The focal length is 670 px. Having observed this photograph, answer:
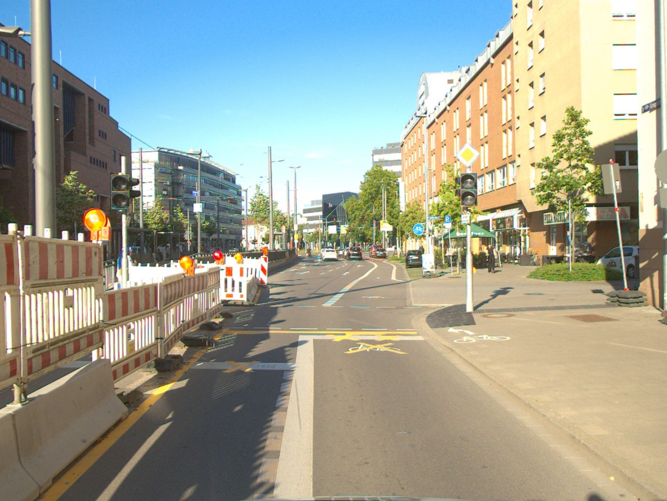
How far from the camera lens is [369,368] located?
28.4 ft

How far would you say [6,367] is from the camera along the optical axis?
13.3 ft

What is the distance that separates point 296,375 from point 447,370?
1999 mm

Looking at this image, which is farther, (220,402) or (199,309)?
(199,309)

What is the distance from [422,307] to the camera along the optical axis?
58.8 ft

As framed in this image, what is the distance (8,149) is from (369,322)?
61.2 m

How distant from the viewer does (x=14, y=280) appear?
13.9 feet

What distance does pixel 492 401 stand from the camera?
678 centimetres

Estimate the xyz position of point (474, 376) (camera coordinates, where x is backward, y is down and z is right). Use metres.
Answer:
(-8.18, 1.46, 1.71)

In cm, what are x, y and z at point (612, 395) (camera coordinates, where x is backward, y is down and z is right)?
(-654, 134, 270)

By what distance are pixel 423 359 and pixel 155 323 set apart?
3706mm

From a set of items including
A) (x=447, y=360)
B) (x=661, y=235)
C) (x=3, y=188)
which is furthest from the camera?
(x=3, y=188)

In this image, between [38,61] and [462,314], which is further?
[462,314]

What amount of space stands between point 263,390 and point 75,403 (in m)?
2.56

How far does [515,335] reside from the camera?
1115cm

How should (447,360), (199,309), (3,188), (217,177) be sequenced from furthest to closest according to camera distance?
(3,188)
(217,177)
(199,309)
(447,360)

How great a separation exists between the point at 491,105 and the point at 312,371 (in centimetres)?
5626

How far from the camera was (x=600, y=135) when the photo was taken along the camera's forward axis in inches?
1526

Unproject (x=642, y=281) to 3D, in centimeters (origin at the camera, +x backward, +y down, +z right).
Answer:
(-1507, 66, 690)

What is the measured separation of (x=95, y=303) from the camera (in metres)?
6.19

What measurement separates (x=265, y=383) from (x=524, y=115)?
45331mm

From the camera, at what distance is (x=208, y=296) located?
12.7 m
